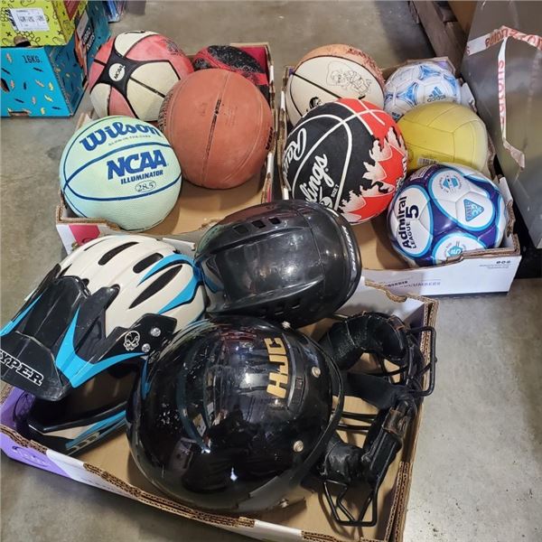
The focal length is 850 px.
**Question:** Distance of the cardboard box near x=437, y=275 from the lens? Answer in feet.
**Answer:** About 5.5 ft.

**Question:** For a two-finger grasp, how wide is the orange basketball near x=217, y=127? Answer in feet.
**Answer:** About 0.8 ft.

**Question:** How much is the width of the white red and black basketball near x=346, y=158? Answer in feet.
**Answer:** About 0.8 ft.

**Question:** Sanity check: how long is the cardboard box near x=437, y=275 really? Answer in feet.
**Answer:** About 1.8 ft.

